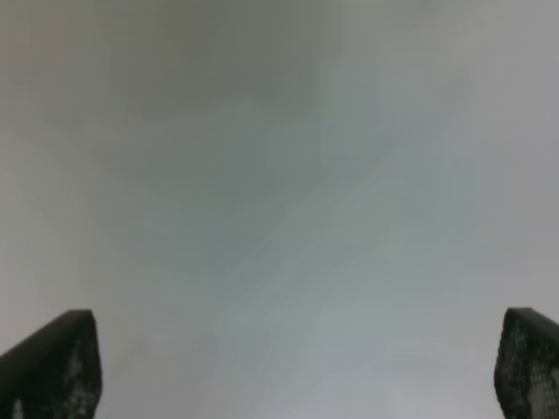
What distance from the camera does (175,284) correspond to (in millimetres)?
245

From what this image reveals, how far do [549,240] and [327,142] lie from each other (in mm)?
116

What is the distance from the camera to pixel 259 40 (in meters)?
0.237

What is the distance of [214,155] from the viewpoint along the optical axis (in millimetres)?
241

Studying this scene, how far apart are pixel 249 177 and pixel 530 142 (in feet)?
0.434

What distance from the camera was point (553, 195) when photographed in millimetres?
251

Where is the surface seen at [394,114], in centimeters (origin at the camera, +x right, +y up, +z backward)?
(5.4, 4.5, -24.3)

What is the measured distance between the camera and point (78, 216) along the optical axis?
24.0 centimetres

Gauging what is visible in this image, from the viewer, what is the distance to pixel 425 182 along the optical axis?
0.247m

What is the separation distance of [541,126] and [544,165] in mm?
18

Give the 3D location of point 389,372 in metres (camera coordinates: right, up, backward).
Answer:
(0.054, -0.077, -0.254)

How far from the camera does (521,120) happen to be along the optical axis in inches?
9.72

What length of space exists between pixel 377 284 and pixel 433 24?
0.399 feet

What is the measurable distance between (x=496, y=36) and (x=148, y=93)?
0.160 metres

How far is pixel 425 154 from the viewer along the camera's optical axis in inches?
9.68

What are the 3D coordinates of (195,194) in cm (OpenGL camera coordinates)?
(-3.8, 0.8, -24.2)

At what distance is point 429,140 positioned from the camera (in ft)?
0.805
